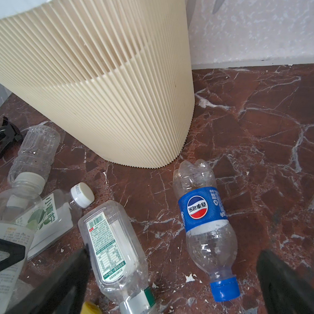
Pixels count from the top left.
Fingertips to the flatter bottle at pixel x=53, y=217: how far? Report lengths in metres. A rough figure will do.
0.28 m
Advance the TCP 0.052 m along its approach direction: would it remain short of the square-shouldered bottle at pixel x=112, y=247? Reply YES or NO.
YES
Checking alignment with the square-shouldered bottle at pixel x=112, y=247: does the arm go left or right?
left
